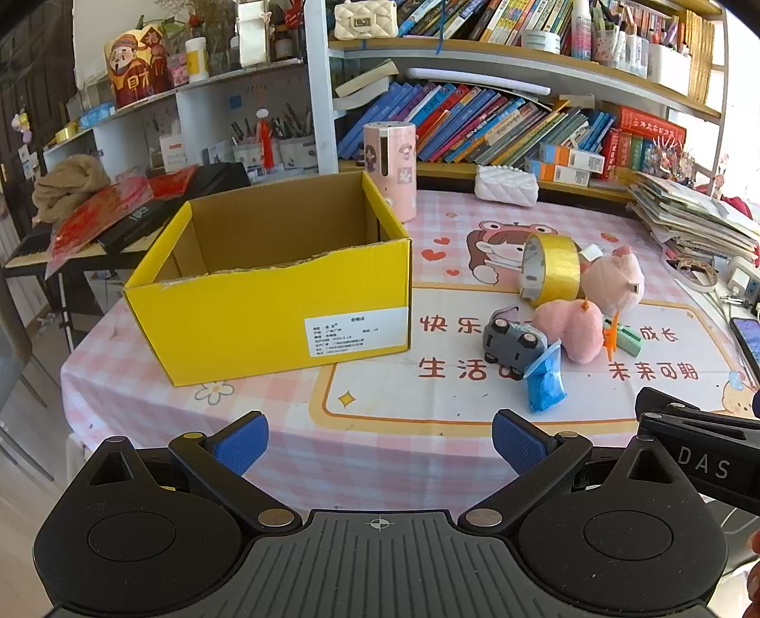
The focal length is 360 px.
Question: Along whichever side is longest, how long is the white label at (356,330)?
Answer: 89 mm.

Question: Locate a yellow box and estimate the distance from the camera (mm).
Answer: (266,313), 275 mm

